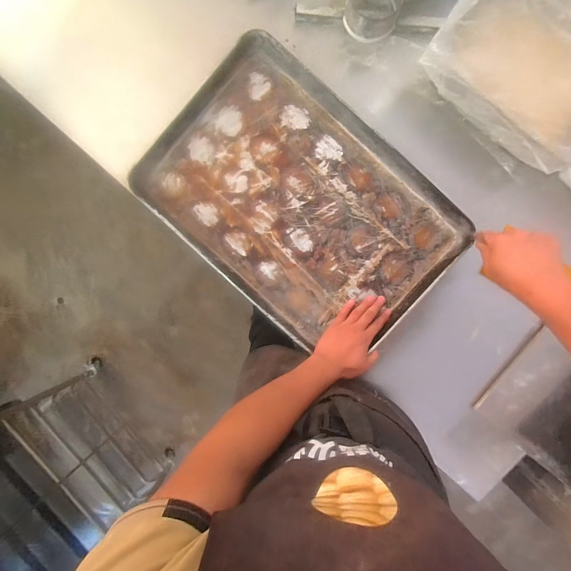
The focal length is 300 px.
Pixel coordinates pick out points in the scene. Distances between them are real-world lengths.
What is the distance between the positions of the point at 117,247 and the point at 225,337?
683 millimetres

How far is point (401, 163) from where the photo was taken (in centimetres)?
58.4

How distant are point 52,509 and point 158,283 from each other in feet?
2.956

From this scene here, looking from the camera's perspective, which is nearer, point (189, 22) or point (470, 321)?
point (470, 321)

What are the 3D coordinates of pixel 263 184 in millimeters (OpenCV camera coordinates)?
(-46, -213, 626)

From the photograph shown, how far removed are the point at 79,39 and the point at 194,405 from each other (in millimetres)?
1430

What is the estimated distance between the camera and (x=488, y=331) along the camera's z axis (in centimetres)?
62.4

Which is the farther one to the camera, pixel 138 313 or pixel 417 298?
pixel 138 313

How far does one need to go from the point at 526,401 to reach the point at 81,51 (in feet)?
4.317

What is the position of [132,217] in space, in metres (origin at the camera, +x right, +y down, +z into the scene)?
(-0.727, -0.323, 1.411)

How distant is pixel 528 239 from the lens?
0.442 metres

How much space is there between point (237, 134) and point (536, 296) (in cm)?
59.4

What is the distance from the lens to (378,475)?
312 mm

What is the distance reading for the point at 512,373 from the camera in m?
0.625

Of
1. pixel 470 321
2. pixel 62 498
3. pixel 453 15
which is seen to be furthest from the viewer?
pixel 62 498

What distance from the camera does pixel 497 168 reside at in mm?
623

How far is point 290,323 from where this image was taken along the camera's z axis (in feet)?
2.069

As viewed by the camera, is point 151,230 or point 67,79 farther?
point 151,230

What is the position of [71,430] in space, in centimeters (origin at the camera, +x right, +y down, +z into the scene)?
(-100.9, 68.3, 139.7)

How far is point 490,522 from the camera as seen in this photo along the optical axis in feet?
4.734

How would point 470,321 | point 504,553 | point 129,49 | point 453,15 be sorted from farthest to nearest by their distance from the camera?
point 504,553
point 129,49
point 470,321
point 453,15

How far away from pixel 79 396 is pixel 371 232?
1531mm

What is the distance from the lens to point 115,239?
143.9cm
